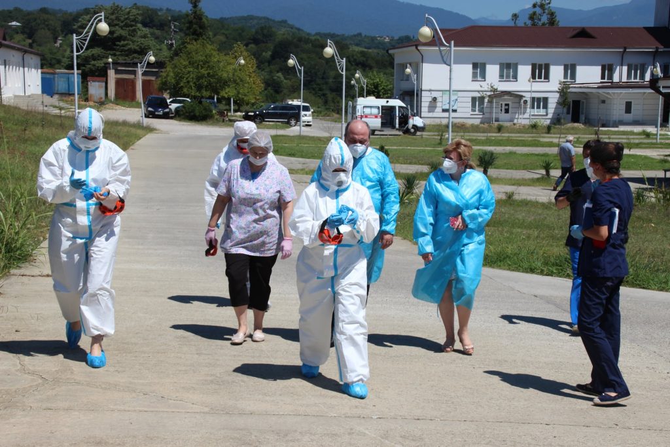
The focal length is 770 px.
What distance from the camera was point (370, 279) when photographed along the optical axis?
6578mm

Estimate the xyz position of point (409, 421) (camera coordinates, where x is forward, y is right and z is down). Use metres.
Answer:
(4.90, 0.47, 1.25)

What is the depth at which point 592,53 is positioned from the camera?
68.3 m

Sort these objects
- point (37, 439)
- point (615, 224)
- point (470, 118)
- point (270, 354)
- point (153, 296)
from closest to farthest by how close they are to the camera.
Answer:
point (37, 439) → point (615, 224) → point (270, 354) → point (153, 296) → point (470, 118)

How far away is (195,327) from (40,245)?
4.06 meters

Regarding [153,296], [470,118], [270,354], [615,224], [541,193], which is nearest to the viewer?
[615,224]

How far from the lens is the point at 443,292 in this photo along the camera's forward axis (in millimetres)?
6406

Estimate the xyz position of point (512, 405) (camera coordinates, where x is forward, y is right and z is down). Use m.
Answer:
(5.29, 1.22, 1.25)

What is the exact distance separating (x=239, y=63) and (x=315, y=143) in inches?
771

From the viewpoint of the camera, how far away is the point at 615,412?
17.2ft

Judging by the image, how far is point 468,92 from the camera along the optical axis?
67250 millimetres

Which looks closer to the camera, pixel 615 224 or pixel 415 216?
pixel 615 224

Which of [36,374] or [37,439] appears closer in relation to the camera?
[37,439]

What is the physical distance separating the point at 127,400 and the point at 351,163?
2162mm

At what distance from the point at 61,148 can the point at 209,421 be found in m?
2.29

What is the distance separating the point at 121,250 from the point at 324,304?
5971mm

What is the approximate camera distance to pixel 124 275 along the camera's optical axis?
8969 millimetres

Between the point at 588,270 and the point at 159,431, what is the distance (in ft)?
9.85

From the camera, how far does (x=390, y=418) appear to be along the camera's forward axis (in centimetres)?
493

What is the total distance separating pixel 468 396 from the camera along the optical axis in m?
5.41

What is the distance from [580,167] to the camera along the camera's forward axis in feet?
93.1

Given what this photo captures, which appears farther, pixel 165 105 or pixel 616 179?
pixel 165 105

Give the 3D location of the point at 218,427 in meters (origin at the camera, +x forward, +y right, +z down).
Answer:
(4.59, -0.69, 1.22)
